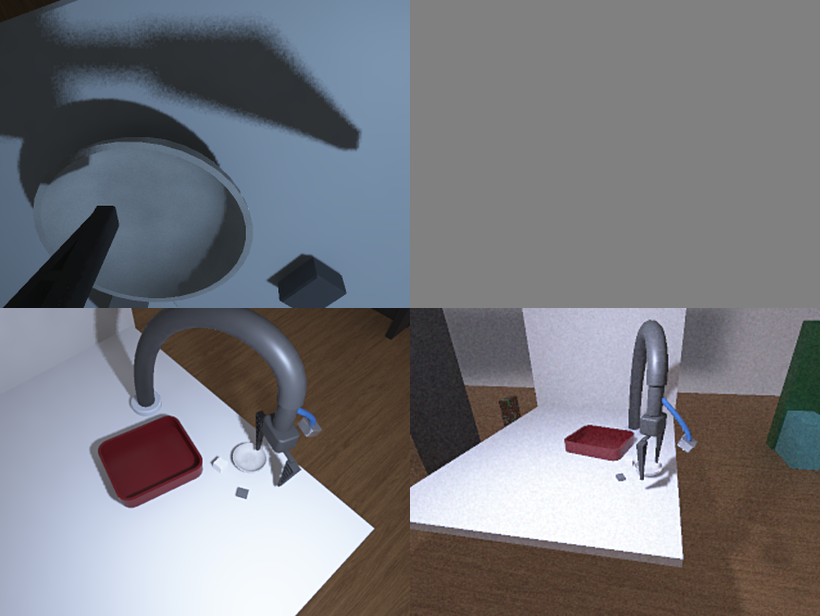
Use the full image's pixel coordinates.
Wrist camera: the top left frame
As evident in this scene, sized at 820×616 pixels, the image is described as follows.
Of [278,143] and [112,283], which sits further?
[112,283]

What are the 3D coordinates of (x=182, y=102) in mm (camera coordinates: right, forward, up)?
(-9, 150, 22)

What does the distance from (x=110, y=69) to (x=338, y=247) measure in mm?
146

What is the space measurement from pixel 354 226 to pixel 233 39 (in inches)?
4.59

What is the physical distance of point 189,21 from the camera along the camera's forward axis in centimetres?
13.0

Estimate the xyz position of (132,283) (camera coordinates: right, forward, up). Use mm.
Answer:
(-35, 187, -63)

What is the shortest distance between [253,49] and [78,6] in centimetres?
6.7

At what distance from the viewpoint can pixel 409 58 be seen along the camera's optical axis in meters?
0.128

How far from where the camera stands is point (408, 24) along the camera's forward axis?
12.1 centimetres

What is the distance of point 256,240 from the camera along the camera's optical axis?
0.192m

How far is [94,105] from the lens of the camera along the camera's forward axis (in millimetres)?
154

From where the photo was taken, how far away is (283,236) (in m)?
0.188

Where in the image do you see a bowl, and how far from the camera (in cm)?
(157,217), 18.2 cm

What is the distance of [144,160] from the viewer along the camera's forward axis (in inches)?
6.43

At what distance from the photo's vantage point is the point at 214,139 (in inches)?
6.24

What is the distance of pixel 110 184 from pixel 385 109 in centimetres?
12.9
